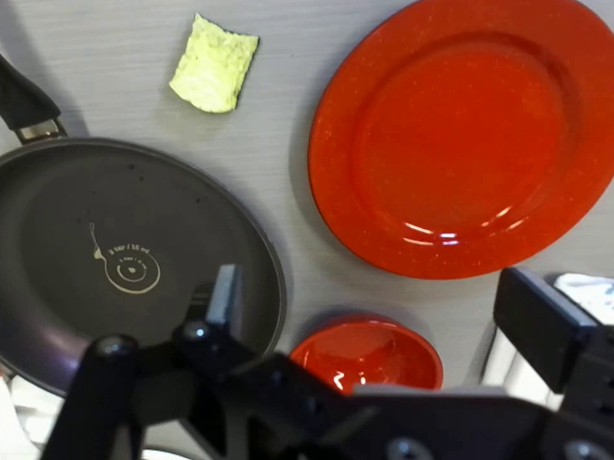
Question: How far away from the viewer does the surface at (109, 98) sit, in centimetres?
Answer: 39 cm

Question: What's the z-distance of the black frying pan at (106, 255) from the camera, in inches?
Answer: 18 in

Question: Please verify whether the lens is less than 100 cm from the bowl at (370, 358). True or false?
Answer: true

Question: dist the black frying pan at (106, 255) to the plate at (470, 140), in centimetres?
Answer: 36 cm

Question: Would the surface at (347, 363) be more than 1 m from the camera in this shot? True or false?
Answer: false

